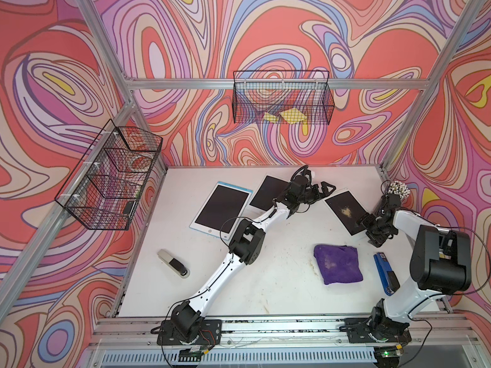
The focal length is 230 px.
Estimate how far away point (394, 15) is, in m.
0.768
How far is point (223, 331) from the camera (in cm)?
76.2
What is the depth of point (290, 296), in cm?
83.2
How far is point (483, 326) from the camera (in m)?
0.716
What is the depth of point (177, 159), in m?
1.226
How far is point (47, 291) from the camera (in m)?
0.604
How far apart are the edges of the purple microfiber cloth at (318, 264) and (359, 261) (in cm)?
15.1
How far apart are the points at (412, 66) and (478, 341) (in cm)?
97.9
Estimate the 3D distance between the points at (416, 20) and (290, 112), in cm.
50.6
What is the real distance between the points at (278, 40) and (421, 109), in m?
0.666
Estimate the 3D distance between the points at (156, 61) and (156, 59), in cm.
0.6
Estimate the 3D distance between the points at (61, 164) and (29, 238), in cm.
21.0
